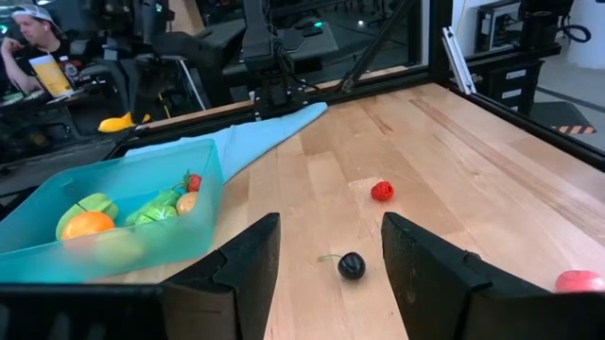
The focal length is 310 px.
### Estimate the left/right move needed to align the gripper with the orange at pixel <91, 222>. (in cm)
26.9 cm left.

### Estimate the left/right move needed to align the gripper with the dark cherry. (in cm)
3.2 cm right.

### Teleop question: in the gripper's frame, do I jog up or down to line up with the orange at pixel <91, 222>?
Down.

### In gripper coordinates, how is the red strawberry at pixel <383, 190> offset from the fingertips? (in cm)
8.2 cm right, 8.9 cm down, 24.0 cm forward.

